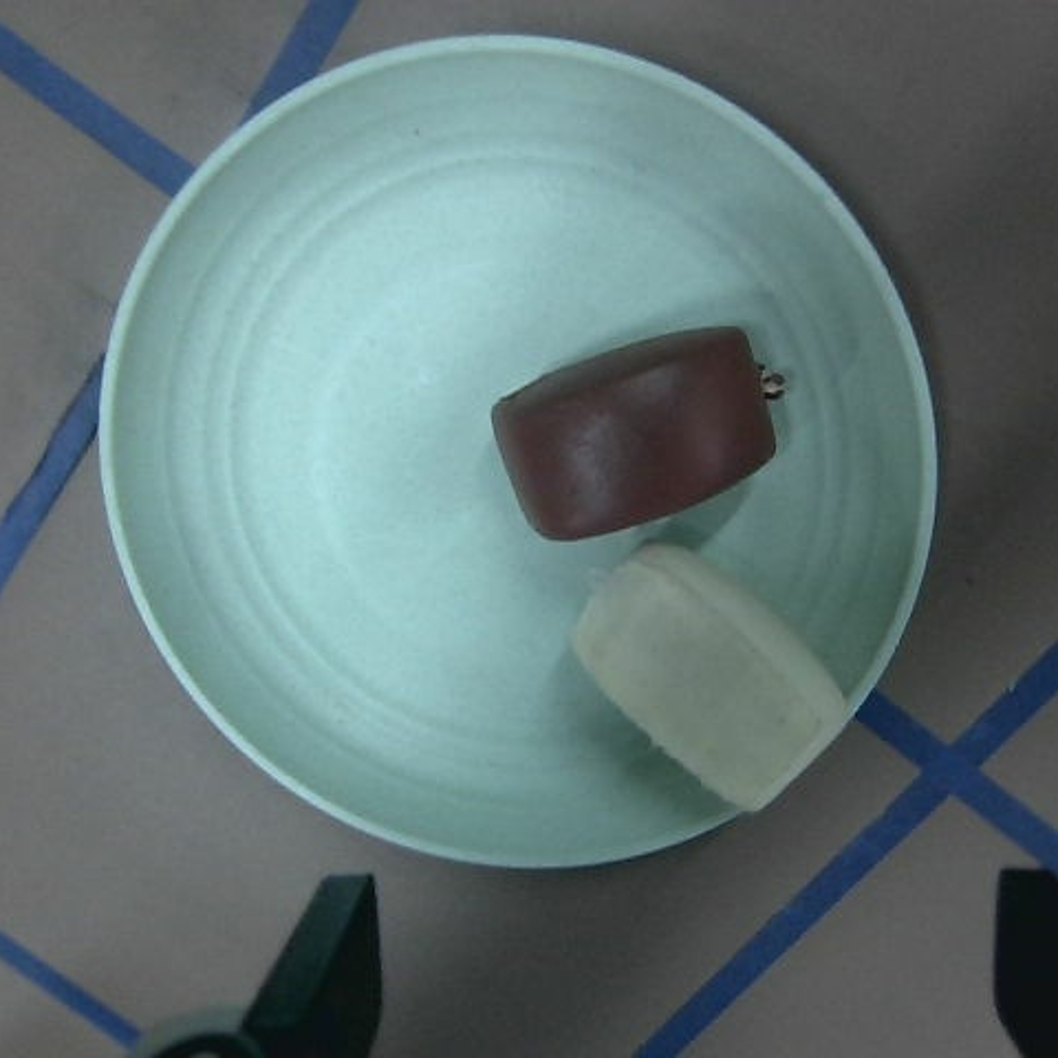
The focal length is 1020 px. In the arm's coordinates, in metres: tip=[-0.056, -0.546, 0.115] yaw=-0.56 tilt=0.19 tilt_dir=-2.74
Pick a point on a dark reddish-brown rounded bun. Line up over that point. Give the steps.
Dark reddish-brown rounded bun: at (635, 433)
Going straight down, the gripper lands at: (690, 713)
Gap right in the picture ≈ -0.012 m
Gap up in the picture ≈ 0.062 m
Picture right, in the arm's axes = (cos(yaw), sin(yaw)) = (cos(-0.56), sin(-0.56)) = (0.847, -0.531)
Picture up, in the arm's axes = (-sin(yaw), cos(yaw)) = (0.531, 0.847)
Move = gap right × picture right + gap up × picture up = -0.012 × (0.847, -0.531) + 0.062 × (0.531, 0.847) = (0.023, 0.059) m
Goal = tip + move = (-0.056, -0.546) + (0.023, 0.059) = (-0.033, -0.487) m
Length of the move = √(0.023² + 0.059²) = 0.063 m
Lined up already (within 0.02 m)? 0.063 ≥ 0.02, so no
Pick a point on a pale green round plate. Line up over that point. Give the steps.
Pale green round plate: at (285, 554)
Going straight down, the gripper lands at: (690, 713)
Gap right in the picture ≈ -0.107 m
Gap up in the picture ≈ 0.024 m
Picture right, in the arm's axes = (cos(yaw), sin(yaw)) = (cos(-0.56), sin(-0.56)) = (0.847, -0.531)
Picture up, in the arm's axes = (-sin(yaw), cos(yaw)) = (0.531, 0.847)
Move = gap right × picture right + gap up × picture up = -0.107 × (0.847, -0.531) + 0.024 × (0.531, 0.847) = (-0.078, 0.077) m
Goal = tip + move = (-0.056, -0.546) + (-0.078, 0.077) = (-0.134, -0.469) m
Length of the move = √((-0.078)² + 0.077²) = 0.110 m
Lined up already (within 0.02 m)? 0.110 ≥ 0.02, so no
